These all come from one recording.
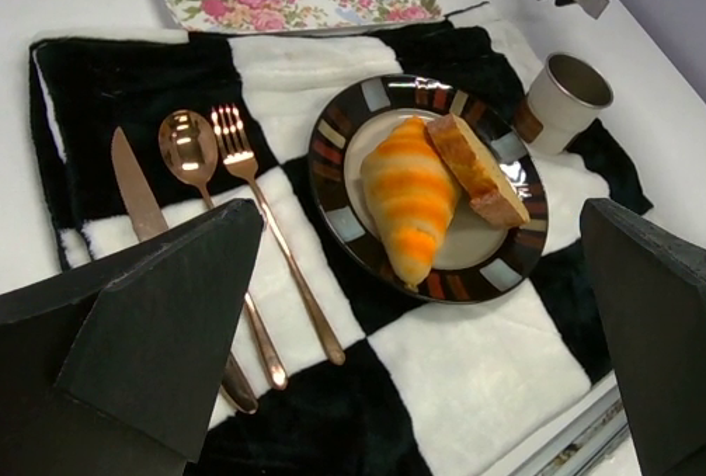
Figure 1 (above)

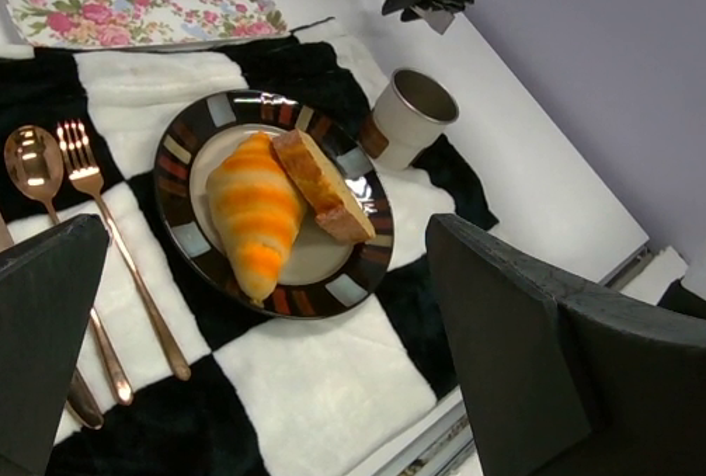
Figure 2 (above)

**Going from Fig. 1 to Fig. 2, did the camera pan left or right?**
Right

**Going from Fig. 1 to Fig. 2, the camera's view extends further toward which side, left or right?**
Right

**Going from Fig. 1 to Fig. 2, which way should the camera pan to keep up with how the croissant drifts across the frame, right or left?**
Left

